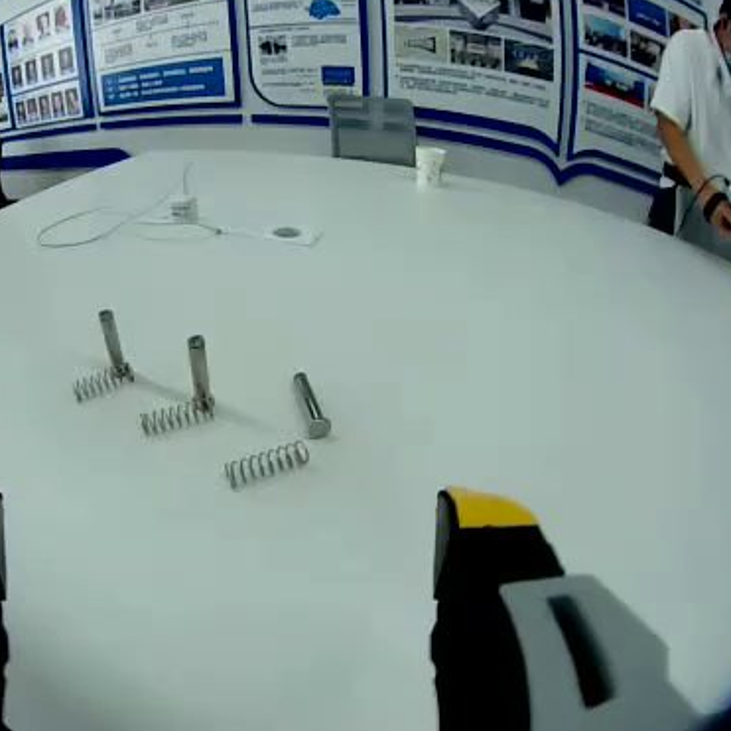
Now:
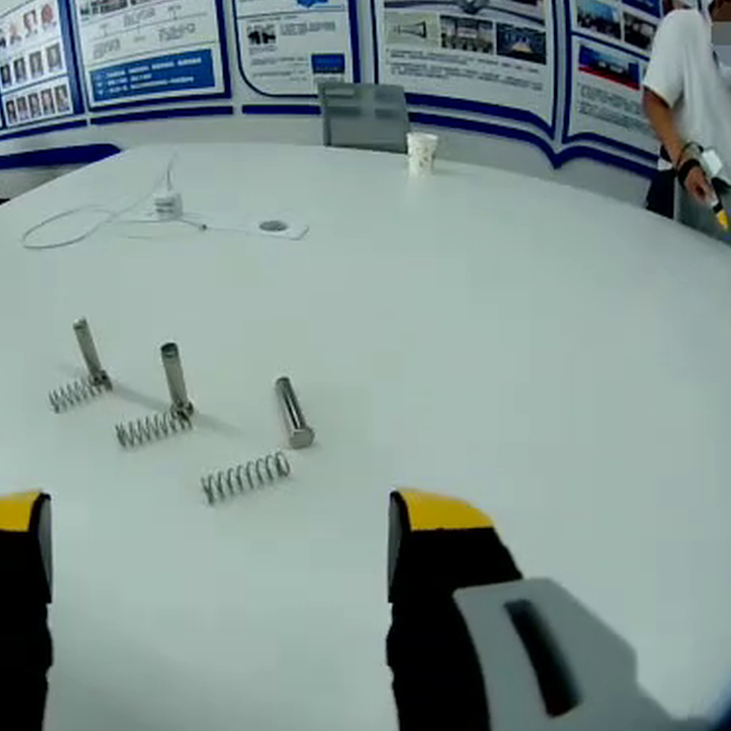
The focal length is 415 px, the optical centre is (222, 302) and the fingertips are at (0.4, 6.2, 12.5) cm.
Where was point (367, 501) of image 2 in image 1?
[390, 494]
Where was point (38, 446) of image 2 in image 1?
[57, 435]
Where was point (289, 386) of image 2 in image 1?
[306, 381]
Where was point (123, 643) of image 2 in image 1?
[148, 629]
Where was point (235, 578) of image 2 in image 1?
[259, 561]
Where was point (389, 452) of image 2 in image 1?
[403, 445]
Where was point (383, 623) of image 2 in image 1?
[428, 619]
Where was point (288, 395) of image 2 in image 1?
[305, 389]
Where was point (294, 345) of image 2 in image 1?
[310, 344]
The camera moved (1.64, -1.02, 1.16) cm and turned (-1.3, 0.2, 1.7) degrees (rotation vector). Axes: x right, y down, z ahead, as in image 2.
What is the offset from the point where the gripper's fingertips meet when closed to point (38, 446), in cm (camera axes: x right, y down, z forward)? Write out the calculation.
In image 1: (57, 435)
Lens distortion: too large to triangulate
Depth ~ 26.9 cm
Right of the camera ~ -13.4 cm
Down from the camera ~ 10.5 cm
From the fingertips = (right, down, depth) - fingertips = (-13.4, 10.5, 26.9) - (0.4, 6.2, 12.5) = (-13.8, 4.3, 14.4) cm
Would the fingertips close on that exact spot? no
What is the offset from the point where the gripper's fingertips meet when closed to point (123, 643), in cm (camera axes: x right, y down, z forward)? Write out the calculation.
In image 1: (148, 629)
Lens distortion: too large to triangulate
Depth ~ 15.0 cm
Right of the camera ~ -4.9 cm
Down from the camera ~ 17.0 cm
From the fingertips = (right, down, depth) - fingertips = (-4.9, 17.0, 15.0) - (0.4, 6.2, 12.5) = (-5.3, 10.8, 2.5) cm
Would the fingertips close on that exact spot? no
